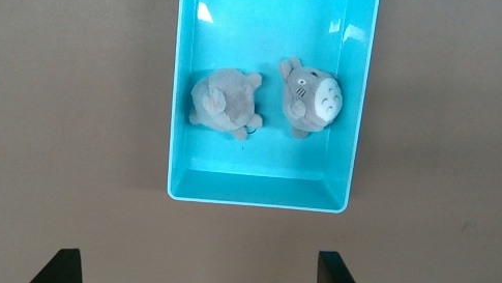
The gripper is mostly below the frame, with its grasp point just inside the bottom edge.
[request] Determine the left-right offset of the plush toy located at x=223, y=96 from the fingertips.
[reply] 7 mm to the right
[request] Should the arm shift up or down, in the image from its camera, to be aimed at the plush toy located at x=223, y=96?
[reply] Up
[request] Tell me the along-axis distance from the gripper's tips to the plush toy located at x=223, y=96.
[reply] 382 mm
